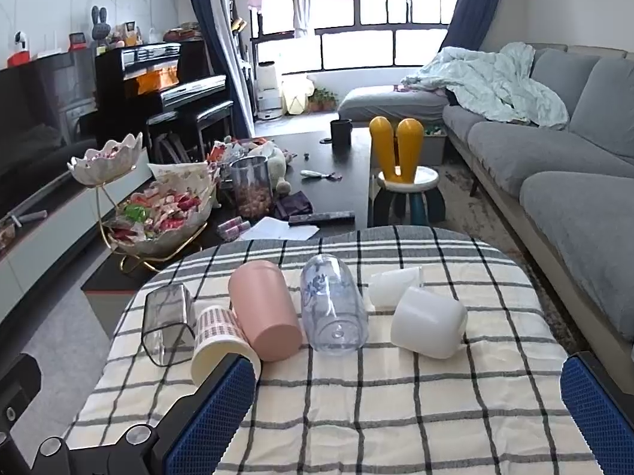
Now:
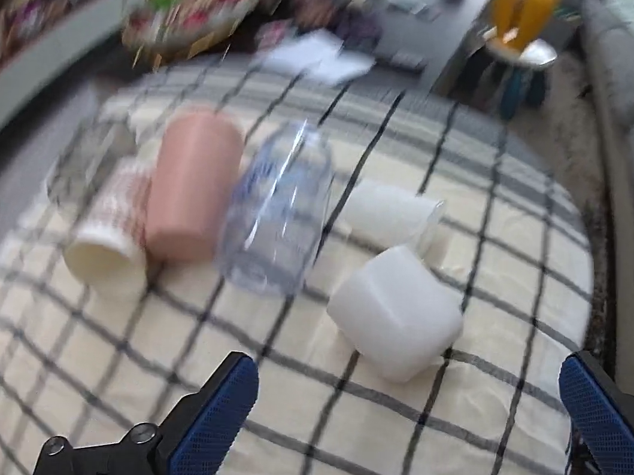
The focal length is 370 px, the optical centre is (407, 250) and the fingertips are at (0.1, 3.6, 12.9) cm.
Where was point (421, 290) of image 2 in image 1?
[435, 299]
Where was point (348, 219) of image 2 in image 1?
[371, 302]
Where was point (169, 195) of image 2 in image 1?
[256, 310]
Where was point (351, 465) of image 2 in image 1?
[448, 415]
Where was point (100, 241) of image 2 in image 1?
[223, 341]
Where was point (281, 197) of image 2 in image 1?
[335, 288]
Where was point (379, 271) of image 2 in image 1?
[408, 299]
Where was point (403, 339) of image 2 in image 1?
[440, 327]
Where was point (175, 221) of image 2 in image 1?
[270, 322]
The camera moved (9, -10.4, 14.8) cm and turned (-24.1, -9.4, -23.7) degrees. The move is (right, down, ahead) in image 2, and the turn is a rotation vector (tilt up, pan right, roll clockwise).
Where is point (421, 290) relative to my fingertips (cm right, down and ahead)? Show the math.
Same point in image 1: (435, 299)
Lens distortion: small
With the camera's turn undone = (435, 299) rotated by (24.1, 9.4, 23.7) degrees = (508, 165)
Disparity in y = 165 - 290 = -125 px
Pixels from centre = 165 - 250 = -85 px
Depth = (focal length * move down - pixels from centre * move ahead) / disparity = (370 * (-10.4) - (-85) * 14.8) / (-125) = (-3848 - (-1258)) / (-125) = -2590 / (-125) = 20.7 cm
Right of the camera = (x - centre x) * depth / focal length = (421 - 407) * 20.7 / 370 = 0.8 cm
Down from the camera = (y - centre y) * depth / focal length = (290 - 250) * 20.7 / 370 = 2.2 cm
Offset = (right, down, depth) - fingertips = (0.8, 2.2, 20.7) - (0.1, 3.6, 12.9) = (0.7, -1.4, 7.8) cm
If I closed now, would that point be between the fingertips? no
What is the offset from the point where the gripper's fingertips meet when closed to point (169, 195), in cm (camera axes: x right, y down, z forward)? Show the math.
Same point in image 1: (256, 310)
Lens distortion: too large to triangulate
Depth: about 21.3 cm
Right of the camera: about -16.3 cm
Down from the camera: about -3.8 cm
Offset = (right, down, depth) - fingertips = (-16.3, -3.8, 21.3) - (0.1, 3.6, 12.9) = (-16.4, -7.4, 8.4) cm
If I closed now, would that point be between the fingertips? no
